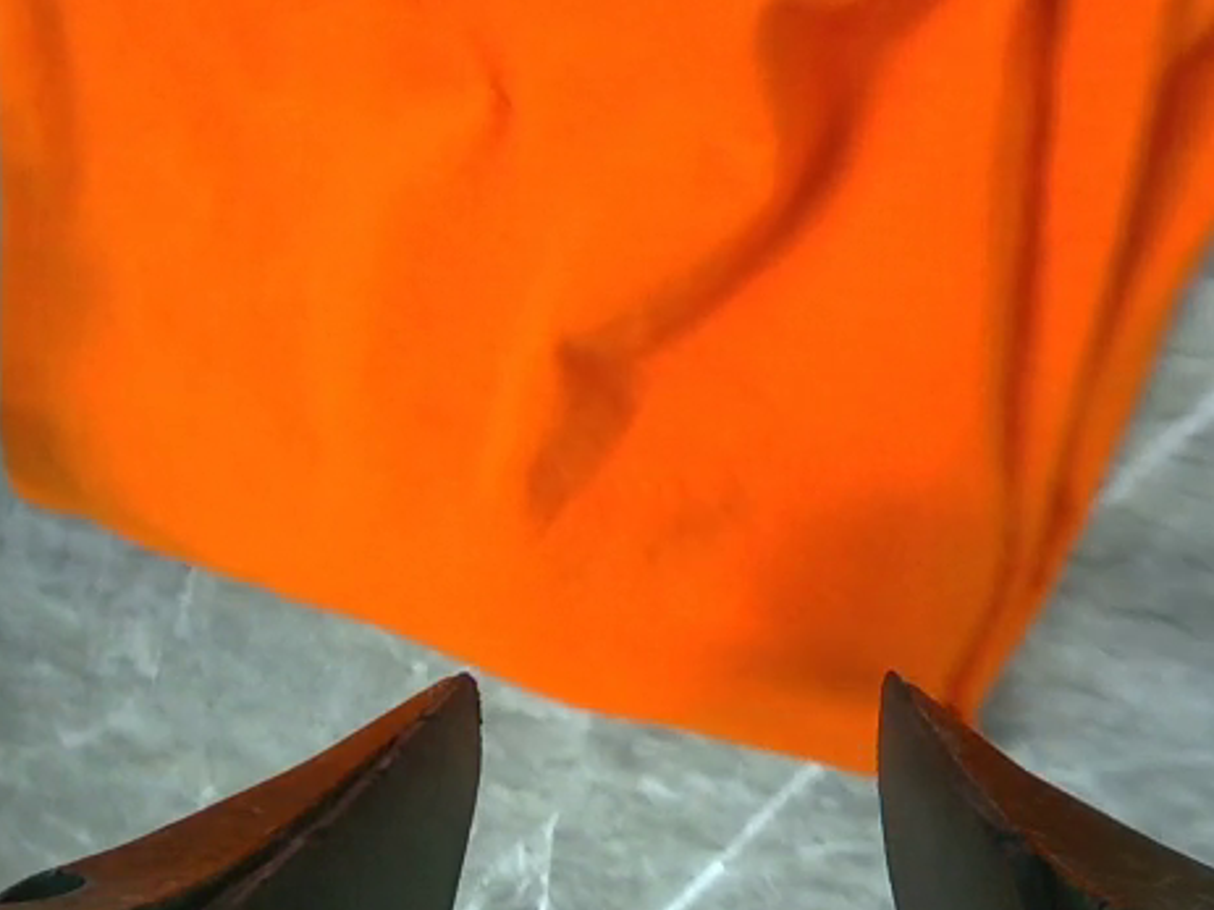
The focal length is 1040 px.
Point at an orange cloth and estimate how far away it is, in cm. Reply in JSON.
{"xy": [656, 334], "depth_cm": 17.4}
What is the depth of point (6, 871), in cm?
35.9
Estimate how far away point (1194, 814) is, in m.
0.21
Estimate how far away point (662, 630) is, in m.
0.19
